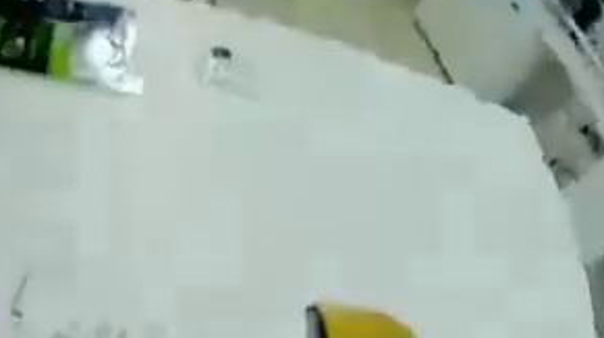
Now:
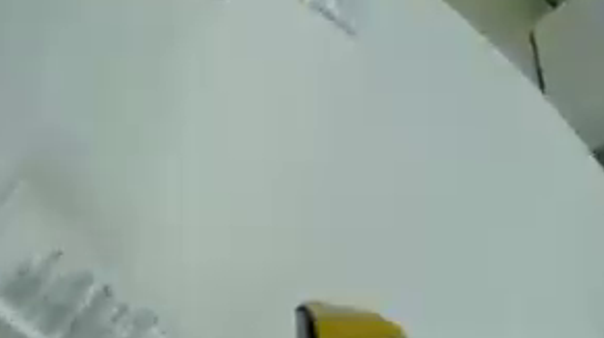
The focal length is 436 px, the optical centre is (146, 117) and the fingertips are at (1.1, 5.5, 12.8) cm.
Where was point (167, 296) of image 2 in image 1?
[174, 324]
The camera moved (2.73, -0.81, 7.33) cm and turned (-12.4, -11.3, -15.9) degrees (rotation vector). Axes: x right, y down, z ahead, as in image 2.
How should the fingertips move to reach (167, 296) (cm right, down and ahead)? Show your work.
Match in image 1: (174, 324)
Lens distortion: too large to triangulate
Depth ~ 21.3 cm
Right of the camera ~ 1.1 cm
Down from the camera ~ 9.4 cm
Offset = (right, down, depth) - fingertips = (1.1, 9.4, 21.3) - (1.1, 5.5, 12.8) = (0.0, 3.9, 8.5) cm
Between the fingers? no
